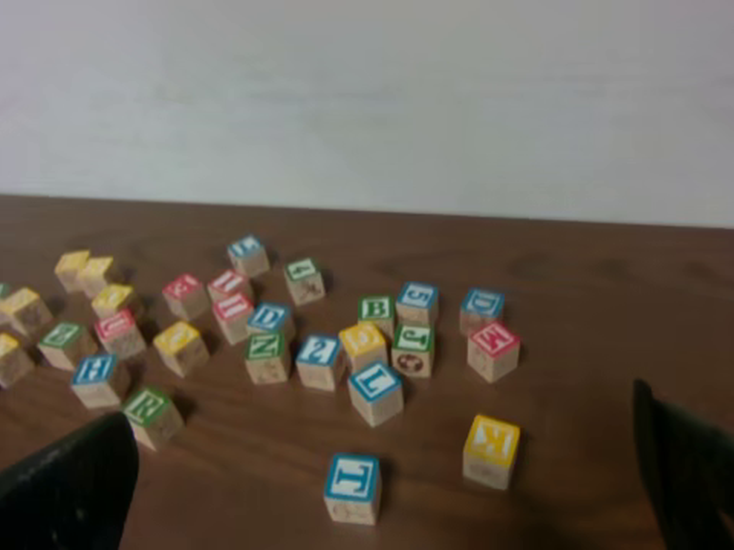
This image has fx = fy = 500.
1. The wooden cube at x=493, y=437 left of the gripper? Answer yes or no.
No
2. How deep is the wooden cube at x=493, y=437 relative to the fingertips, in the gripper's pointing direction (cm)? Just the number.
17.5
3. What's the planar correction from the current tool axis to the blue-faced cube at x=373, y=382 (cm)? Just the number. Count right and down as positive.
[-0.4, 15.3]
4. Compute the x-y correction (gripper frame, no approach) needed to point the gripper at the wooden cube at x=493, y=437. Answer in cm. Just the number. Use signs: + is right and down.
[7.4, 15.8]
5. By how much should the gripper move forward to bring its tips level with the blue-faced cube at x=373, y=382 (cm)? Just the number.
22.6
